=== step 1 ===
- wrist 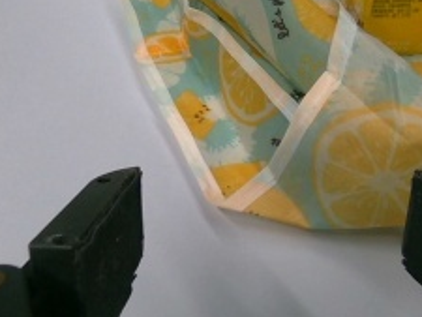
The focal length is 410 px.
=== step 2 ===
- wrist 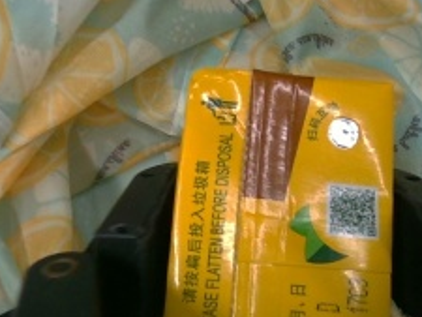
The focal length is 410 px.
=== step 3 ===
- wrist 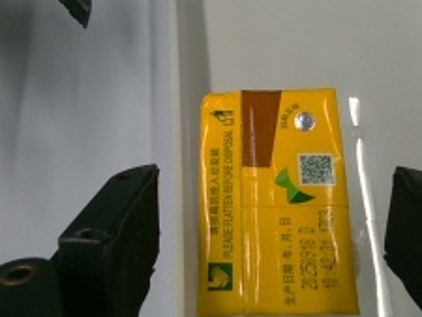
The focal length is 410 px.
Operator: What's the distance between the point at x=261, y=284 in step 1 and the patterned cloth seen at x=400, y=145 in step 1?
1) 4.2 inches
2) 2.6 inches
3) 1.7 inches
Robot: 2) 2.6 inches
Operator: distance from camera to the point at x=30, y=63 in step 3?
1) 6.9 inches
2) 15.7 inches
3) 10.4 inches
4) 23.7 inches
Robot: 3) 10.4 inches
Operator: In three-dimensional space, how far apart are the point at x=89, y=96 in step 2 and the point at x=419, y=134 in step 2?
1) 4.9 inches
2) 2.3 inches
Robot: 1) 4.9 inches
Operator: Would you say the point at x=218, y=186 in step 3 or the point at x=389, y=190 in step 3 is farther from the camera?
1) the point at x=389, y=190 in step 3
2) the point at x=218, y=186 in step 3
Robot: 1) the point at x=389, y=190 in step 3
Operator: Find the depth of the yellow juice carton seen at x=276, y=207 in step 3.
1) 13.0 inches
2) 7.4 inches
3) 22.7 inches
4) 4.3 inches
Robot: 4) 4.3 inches
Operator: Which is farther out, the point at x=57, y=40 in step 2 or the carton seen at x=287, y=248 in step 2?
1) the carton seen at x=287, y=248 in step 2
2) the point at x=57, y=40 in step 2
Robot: 2) the point at x=57, y=40 in step 2
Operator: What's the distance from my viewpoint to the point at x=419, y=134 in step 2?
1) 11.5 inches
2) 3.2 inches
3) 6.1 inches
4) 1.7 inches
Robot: 3) 6.1 inches
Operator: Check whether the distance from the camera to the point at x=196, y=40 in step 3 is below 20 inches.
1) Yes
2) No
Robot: 1) Yes
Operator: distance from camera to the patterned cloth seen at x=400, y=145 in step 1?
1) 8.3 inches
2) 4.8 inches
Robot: 2) 4.8 inches
